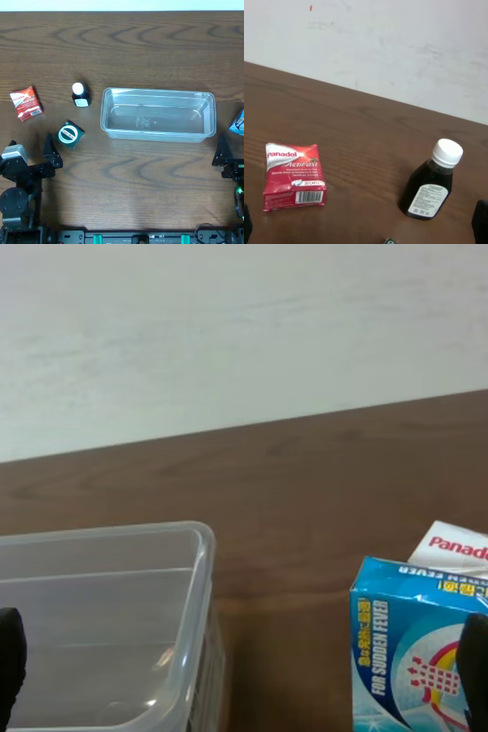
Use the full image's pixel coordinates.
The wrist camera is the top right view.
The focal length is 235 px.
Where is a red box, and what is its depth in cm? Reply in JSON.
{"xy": [294, 177], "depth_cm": 27.3}
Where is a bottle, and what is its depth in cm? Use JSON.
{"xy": [434, 180], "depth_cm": 27.0}
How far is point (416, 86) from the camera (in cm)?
58.7
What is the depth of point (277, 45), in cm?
59.0
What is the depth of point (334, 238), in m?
0.26
